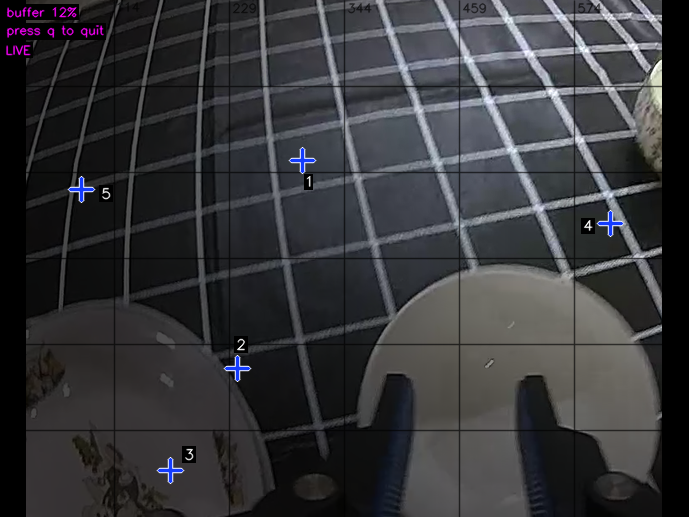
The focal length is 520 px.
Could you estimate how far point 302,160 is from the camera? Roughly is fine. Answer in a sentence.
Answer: In this image, the depth of point 302,160 is roughly 31 cm.
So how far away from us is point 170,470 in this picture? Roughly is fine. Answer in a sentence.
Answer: The camera's distance to point 170,470 comes out to 21 cm.
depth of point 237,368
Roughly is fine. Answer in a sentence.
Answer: The camera sees point 237,368 at a depth of 25 cm.
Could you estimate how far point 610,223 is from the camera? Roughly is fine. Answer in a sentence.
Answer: Point 610,223 lies at roughly 27 cm from the camera.
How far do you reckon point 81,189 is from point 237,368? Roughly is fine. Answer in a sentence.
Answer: The estimated distance from point 237,368 to point 81,189 is 18 cm.
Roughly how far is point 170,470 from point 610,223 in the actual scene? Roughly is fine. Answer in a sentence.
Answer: Between point 170,470 and point 610,223, the distance is 27 cm.
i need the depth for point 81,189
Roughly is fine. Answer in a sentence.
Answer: Measured from the camera, point 81,189 is 32 cm away.
